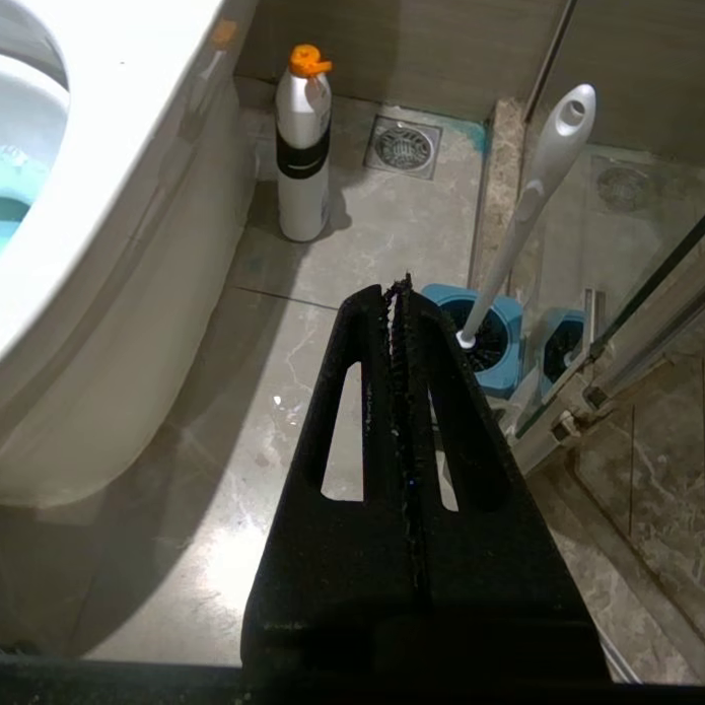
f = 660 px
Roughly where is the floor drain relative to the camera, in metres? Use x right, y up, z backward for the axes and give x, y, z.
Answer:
0.113, 0.285, -0.930
